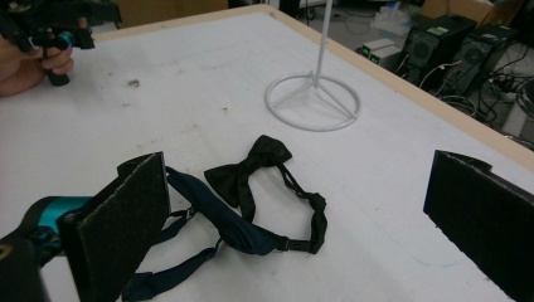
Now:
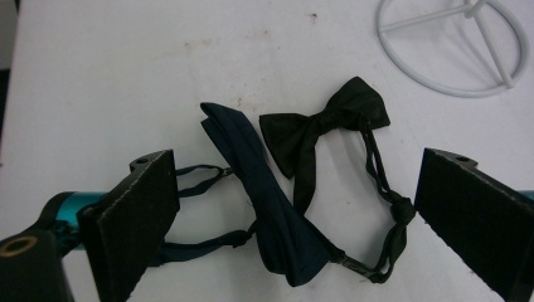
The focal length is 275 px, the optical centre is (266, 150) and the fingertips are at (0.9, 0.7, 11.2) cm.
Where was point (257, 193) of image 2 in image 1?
[214, 214]
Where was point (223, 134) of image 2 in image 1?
[181, 181]
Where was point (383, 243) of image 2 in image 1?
[311, 225]
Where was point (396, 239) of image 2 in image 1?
[318, 220]
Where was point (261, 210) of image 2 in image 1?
[220, 222]
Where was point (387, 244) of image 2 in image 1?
[313, 224]
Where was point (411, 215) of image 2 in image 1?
[322, 202]
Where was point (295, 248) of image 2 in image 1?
[249, 238]
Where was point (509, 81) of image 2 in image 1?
[354, 115]
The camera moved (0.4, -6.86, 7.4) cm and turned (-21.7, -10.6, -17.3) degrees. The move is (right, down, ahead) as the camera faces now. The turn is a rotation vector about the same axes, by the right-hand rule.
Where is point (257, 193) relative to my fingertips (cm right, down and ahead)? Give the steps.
Same point in image 1: (214, 214)
Lens distortion: small
With the camera's turn undone = (214, 214) rotated by (21.7, 10.6, 17.3) degrees = (265, 99)
Shift in y = 99 - 193 = -94 px
Pixels from centre = 99 - 150 = -51 px
Depth = (focal length * move down - pixels from centre * move ahead) / shift = (275 * (-6.86) - (-51) * 7.4) / (-94) = (-1886.5 - (-377.4)) / (-94) = -1509.1 / (-94) = 16.1 cm
Right of the camera = (x - centre x) * depth / focal length = (257 - 266) * 16.1 / 275 = -0.5 cm
Down from the camera = (y - centre y) * depth / focal length = (193 - 150) * 16.1 / 275 = 2.5 cm
From the fingertips = (right, down, depth) - fingertips = (-0.5, 2.5, 16.1) - (0.9, 0.7, 11.2) = (-1.4, 1.8, 4.9) cm
Would closing now pinch that exact spot? no
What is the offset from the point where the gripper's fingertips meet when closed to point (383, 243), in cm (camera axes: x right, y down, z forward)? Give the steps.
Same point in image 1: (311, 225)
Lens distortion: small
With the camera's turn undone = (311, 225) rotated by (21.7, 10.6, 17.3) degrees = (353, 139)
Shift in y = 139 - 243 = -104 px
Pixels from centre = 139 - 150 = -11 px
Depth = (focal length * move down - pixels from centre * move ahead) / shift = (275 * (-6.86) - (-11) * 7.4) / (-104) = (-1886.5 - (-81.4)) / (-104) = -1805.1 / (-104) = 17.4 cm
Right of the camera = (x - centre x) * depth / focal length = (383 - 266) * 17.4 / 275 = 7.4 cm
Down from the camera = (y - centre y) * depth / focal length = (243 - 150) * 17.4 / 275 = 5.9 cm
From the fingertips = (right, down, depth) - fingertips = (7.4, 5.9, 17.4) - (0.9, 0.7, 11.2) = (6.5, 5.2, 6.2) cm
Would closing now pinch that exact spot? no
